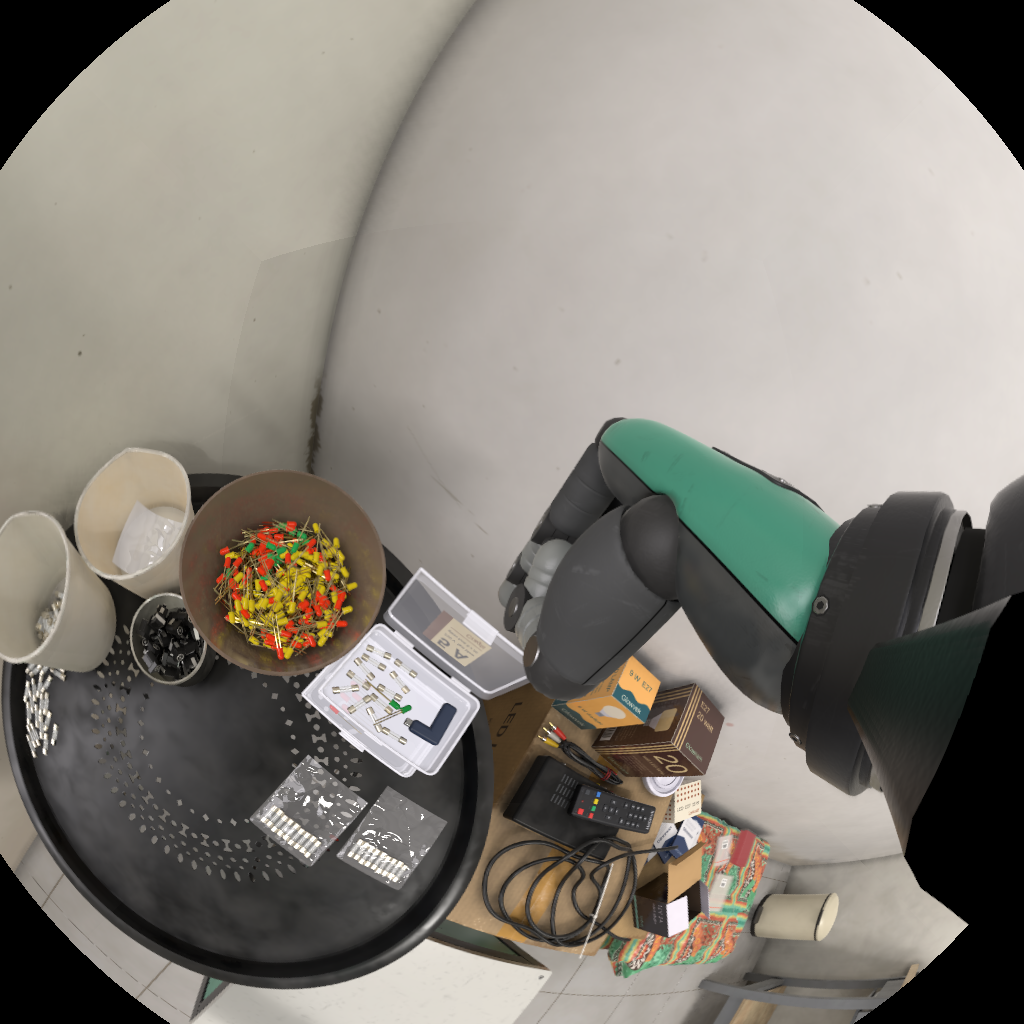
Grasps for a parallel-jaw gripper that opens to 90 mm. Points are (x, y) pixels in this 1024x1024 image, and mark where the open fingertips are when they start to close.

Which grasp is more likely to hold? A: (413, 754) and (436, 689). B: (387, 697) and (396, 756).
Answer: A

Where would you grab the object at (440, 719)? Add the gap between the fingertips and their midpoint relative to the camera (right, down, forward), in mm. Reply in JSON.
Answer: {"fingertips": [[416, 756], [432, 687]], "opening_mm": 63, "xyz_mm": [-72, 173, 266]}

